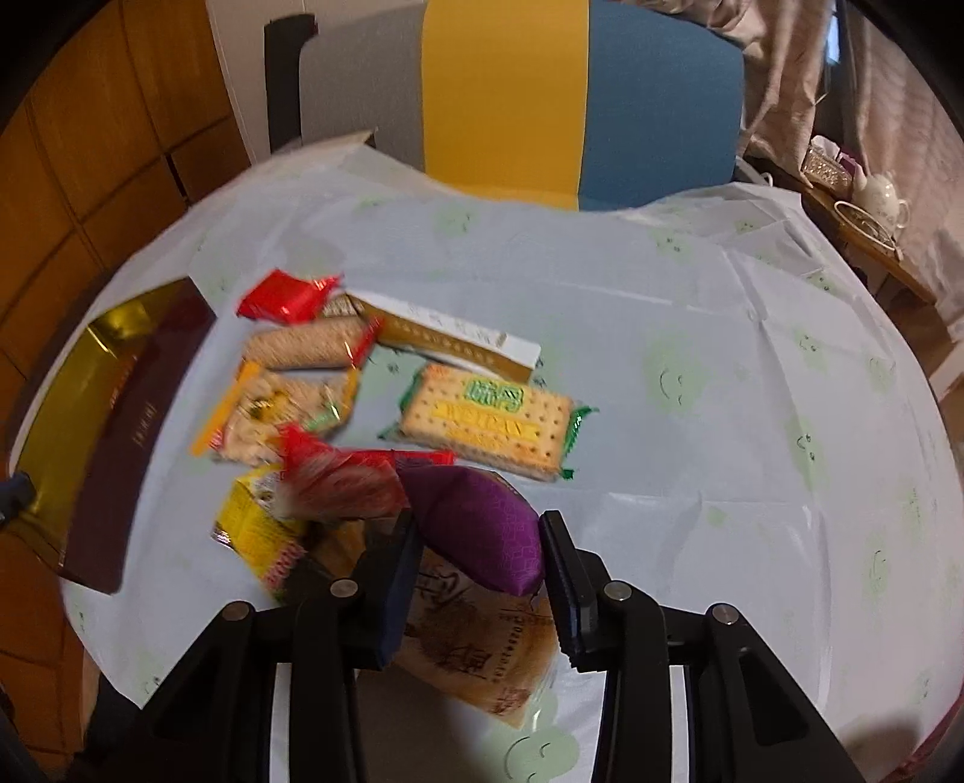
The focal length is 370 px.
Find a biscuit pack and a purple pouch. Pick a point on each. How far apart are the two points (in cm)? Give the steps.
Biscuit pack: at (491, 425), depth ≈ 19.2 cm
Purple pouch: at (482, 524), depth ≈ 10.1 cm
Offset in the image plane ≈ 2.7 cm
Depth offset = 19.2 - 10.1 = 9.1 cm
Straight-line distance = √(offset in the image plane² + depth offset²) = √(2.7² + 9.1²) = 9.5 cm
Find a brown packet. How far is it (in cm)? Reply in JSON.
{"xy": [482, 651], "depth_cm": 13.2}
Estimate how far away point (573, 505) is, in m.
0.18
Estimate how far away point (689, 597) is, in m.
0.15
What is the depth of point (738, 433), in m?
0.20
